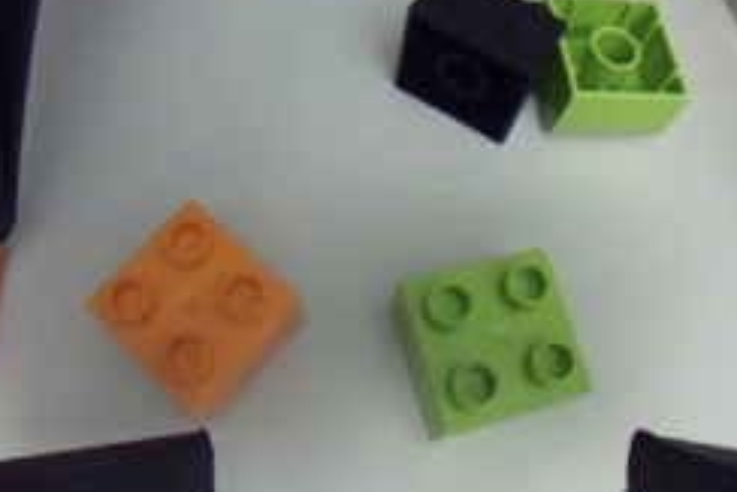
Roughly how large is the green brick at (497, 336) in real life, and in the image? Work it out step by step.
Physical size ≈ 3.2 cm
Edge pixels: (409, 364), (565, 316)
Size in the image = sqrt((565 - 409)^2 + (364 - 316)^2) = 163 px
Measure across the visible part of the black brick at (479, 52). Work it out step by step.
Physical size ≈ 3.1 cm
Edge pixels: (409, 13), (535, 83)
Size in the image = sqrt((535 - 409)^2 + (83 - 13)^2) = 144 px
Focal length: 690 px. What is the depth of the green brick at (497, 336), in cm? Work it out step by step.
Depth = focal length * physical size / size in the image = 690 * 3.2 / 163 = 13.5 cm
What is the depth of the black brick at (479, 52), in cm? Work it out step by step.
Depth = focal length * physical size / size in the image = 690 * 3.1 / 144 = 14.9 cm
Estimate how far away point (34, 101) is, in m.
0.154
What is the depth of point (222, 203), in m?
0.153
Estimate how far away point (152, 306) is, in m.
0.123
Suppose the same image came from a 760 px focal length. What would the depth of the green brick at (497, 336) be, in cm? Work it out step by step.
Depth = focal length * physical size / size in the image = 760 * 3.2 / 163 = 14.9 cm
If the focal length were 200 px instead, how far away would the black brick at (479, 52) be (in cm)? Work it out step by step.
Depth = focal length * physical size / size in the image = 200 * 3.1 / 144 = 4.3 cm
